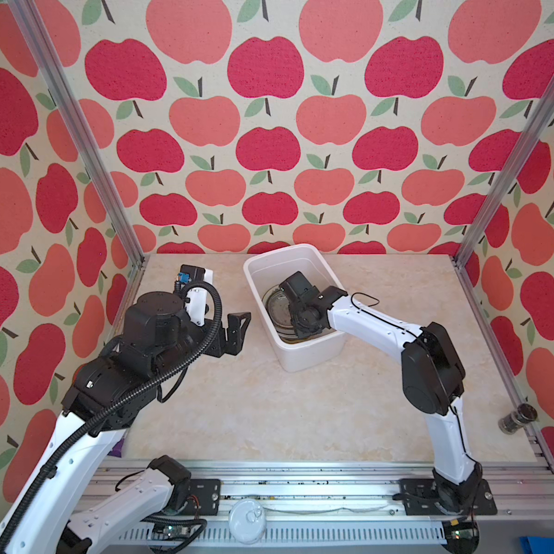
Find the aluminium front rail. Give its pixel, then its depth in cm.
(340, 504), 75.1 cm
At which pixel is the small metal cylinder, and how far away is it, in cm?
(510, 423), 82.7 cm
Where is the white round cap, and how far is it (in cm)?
(247, 516), 68.2 cm
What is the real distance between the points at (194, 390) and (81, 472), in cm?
53.9
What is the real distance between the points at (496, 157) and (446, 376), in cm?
75.6
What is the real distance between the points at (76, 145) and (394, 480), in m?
1.176
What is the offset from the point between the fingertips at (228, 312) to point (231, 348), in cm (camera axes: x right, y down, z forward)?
1.8, 5.3, -8.2
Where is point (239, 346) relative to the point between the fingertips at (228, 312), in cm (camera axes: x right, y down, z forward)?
3.1, 4.9, -8.5
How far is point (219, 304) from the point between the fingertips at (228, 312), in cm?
19.7
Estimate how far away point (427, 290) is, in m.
1.151
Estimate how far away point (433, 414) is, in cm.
55.0
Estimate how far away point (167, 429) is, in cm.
85.7
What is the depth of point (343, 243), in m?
1.240
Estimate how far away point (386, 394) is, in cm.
92.3
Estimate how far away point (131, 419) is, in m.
0.423
